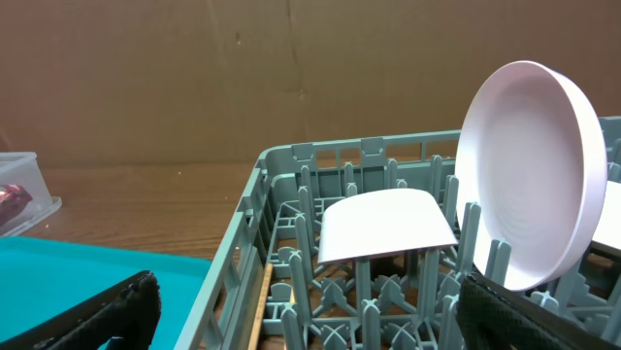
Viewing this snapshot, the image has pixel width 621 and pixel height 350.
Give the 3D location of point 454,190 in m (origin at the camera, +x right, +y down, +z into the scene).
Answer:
(0.153, 0.017, 0.327)

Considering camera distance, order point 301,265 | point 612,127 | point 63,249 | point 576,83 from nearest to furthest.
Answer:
1. point 301,265
2. point 612,127
3. point 63,249
4. point 576,83

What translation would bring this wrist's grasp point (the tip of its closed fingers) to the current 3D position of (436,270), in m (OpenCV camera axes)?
(0.099, 0.040, 0.146)

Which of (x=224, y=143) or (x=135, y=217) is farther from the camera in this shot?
(x=224, y=143)

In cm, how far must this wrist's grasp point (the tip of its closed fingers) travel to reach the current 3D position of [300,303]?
18.8

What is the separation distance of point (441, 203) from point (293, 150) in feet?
0.70

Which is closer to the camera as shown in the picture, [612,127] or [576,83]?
[612,127]

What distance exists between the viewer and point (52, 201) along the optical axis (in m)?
0.57

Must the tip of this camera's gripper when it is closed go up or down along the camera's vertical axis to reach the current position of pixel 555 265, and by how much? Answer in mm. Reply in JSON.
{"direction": "down", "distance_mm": 23}

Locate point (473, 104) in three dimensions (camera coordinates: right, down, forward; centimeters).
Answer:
(17.4, -7.2, 32.7)

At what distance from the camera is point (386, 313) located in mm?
290

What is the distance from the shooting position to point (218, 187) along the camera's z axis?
22.97 inches

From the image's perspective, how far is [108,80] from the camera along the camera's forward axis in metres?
0.65

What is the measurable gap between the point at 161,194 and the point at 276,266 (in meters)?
0.34

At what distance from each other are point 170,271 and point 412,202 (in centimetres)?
29.5

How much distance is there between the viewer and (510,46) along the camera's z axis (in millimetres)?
499

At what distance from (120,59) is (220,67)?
21.4 centimetres

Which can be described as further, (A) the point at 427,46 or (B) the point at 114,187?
(B) the point at 114,187

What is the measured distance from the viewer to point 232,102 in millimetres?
622

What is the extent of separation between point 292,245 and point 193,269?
0.398ft

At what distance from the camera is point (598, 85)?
1.646ft

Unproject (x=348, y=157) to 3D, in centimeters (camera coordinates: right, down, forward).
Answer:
(5.8, -2.2, 44.4)

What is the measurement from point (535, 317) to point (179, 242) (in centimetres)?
43.9

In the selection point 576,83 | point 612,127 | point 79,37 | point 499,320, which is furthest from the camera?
point 79,37

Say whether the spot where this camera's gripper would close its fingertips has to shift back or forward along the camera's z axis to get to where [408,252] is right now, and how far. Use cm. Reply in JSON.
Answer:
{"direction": "forward", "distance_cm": 12.4}

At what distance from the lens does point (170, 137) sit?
683 millimetres

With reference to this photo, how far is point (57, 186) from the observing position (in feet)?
2.21
